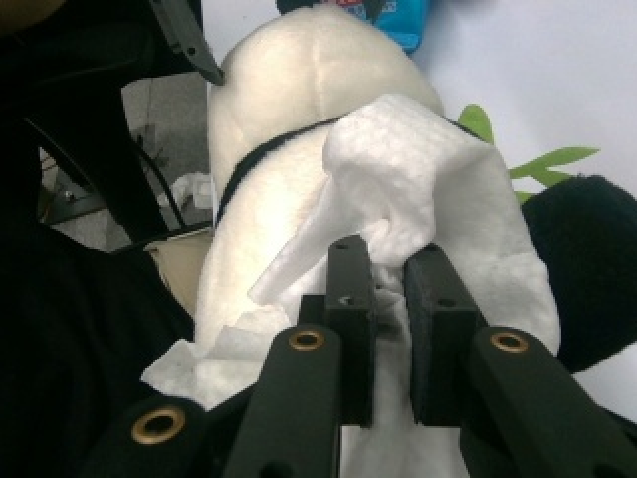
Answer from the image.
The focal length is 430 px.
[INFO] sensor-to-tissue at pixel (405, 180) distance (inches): 4
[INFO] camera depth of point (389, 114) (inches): 4
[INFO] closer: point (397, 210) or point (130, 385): point (397, 210)
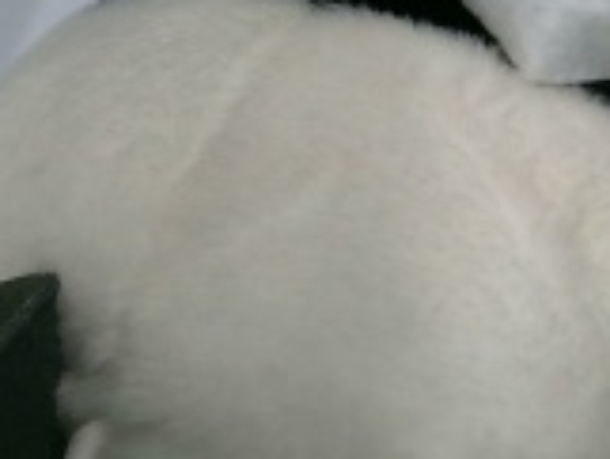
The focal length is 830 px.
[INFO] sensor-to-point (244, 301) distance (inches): 4
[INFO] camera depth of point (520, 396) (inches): 4
